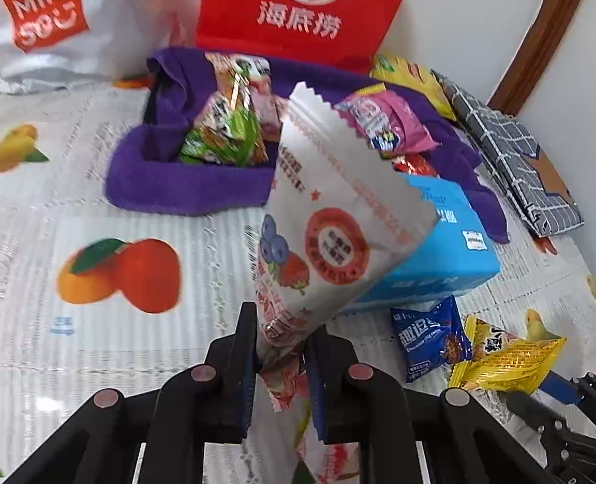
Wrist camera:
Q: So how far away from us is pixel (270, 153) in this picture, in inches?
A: around 10.6 in
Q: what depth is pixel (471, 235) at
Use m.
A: around 0.202 m
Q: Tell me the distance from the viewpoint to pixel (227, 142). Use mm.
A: around 202 mm
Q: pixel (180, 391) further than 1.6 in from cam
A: yes
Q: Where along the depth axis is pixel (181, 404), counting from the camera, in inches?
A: around 2.5 in
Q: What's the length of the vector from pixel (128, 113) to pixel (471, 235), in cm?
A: around 31.2 cm
